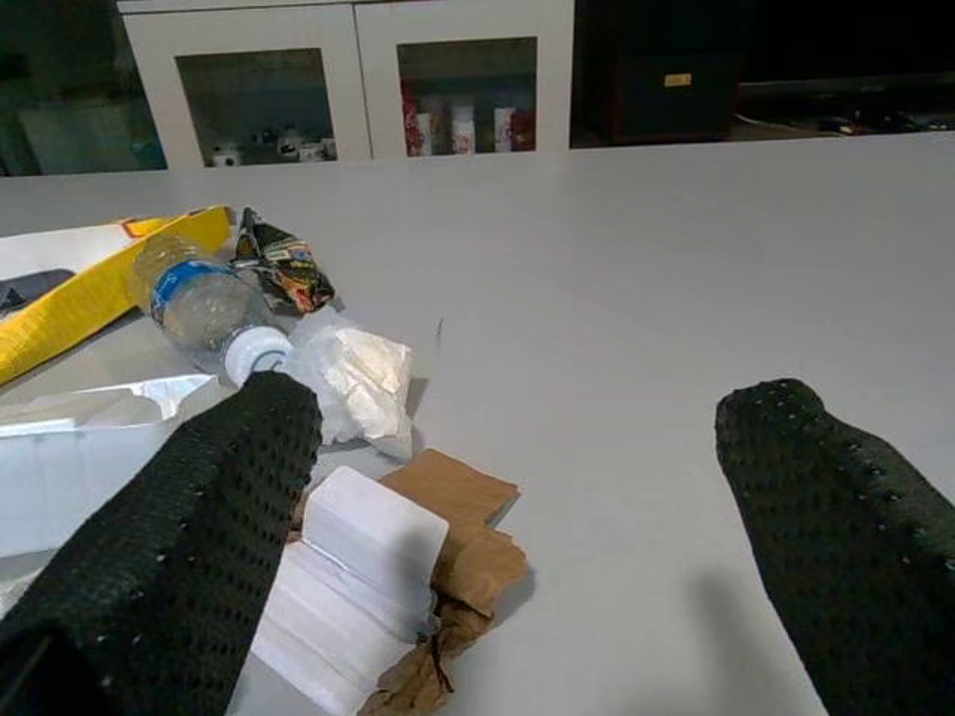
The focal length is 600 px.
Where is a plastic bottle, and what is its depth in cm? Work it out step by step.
Location: (217, 316)
Opposite edges: (175, 343), (237, 276)
Span in the image = √((237 - 175)² + (343 - 276)²) = 91 px
True span ≈ 4.5 cm
Distance from the camera = focal length · true span / span in the image = 600 · 4.5 / 91 = 29.7 cm
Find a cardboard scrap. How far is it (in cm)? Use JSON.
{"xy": [479, 560], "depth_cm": 17.4}
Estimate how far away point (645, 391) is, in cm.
27.0
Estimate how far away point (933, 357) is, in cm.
28.4
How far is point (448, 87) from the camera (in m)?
1.084
